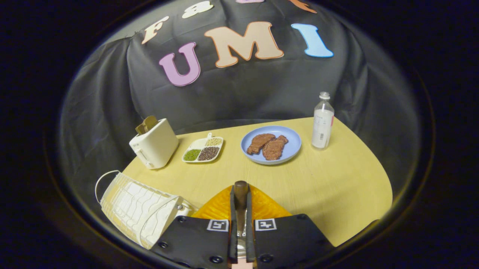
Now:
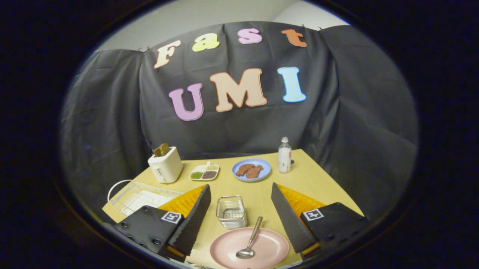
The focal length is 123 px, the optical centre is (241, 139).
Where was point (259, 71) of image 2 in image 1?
[267, 23]
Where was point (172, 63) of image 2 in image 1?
[160, 33]
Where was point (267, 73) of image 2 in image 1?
[279, 27]
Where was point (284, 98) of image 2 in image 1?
[306, 51]
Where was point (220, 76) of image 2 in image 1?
[218, 30]
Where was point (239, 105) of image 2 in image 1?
[247, 58]
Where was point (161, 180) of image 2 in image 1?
[148, 165]
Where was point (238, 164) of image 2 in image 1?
[251, 134]
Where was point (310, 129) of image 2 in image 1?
[342, 91]
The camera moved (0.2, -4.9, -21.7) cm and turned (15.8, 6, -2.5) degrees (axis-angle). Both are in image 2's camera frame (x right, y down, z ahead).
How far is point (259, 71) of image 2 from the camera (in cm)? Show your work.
Same point in image 1: (267, 23)
Lens distortion: too large to triangulate
Depth by eye ≈ 74.0 cm
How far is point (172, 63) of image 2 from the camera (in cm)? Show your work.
Same point in image 1: (160, 33)
Lens distortion: too large to triangulate
Depth by eye ≈ 74.5 cm
